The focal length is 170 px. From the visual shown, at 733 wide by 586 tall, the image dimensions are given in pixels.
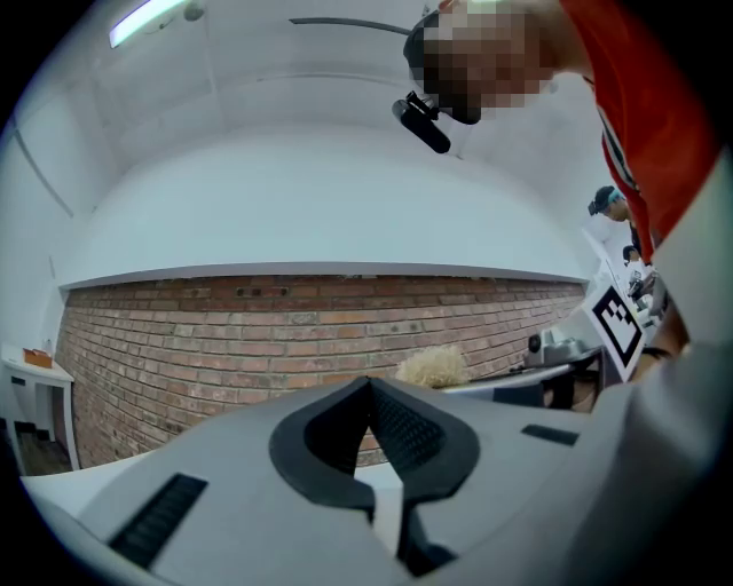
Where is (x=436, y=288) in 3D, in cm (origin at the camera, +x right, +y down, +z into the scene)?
(35.1, -1.7, 82.5)

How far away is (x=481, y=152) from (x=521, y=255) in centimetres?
182.2

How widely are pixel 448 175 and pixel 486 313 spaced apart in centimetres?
110.9

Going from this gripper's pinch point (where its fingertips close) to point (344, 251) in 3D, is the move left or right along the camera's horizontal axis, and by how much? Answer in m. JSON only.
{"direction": "left", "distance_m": 0.094}

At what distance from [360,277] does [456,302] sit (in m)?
0.50

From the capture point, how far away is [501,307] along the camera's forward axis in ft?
2.83

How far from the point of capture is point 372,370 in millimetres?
617

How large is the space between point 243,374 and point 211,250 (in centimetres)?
51.6

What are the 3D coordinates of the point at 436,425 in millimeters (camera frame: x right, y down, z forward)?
(27, 51, 54)

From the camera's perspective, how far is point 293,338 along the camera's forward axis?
0.62m

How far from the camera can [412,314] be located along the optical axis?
745 millimetres

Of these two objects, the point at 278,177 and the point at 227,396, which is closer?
the point at 227,396

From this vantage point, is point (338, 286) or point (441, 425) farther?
point (338, 286)

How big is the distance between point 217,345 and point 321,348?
1.419 ft

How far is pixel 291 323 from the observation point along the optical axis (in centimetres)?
64.0

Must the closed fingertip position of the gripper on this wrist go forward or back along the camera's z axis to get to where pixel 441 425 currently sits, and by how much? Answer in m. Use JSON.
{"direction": "back", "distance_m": 0.057}

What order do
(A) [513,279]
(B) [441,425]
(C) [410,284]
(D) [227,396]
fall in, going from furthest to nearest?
(A) [513,279] → (C) [410,284] → (D) [227,396] → (B) [441,425]

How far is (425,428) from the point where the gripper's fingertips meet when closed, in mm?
54

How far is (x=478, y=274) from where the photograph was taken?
0.83 metres

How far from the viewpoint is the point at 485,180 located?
1.34m

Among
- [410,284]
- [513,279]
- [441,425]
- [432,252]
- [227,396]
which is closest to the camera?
[441,425]

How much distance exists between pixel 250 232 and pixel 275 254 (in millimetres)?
178

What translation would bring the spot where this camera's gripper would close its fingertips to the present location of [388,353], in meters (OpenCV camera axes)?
(0.080, 0.187, 0.546)

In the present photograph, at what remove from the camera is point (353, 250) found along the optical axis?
665 millimetres

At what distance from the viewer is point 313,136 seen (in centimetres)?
109.6

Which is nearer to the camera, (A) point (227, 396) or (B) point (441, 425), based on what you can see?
(B) point (441, 425)

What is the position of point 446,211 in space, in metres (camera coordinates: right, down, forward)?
(0.468, -0.479, 0.911)
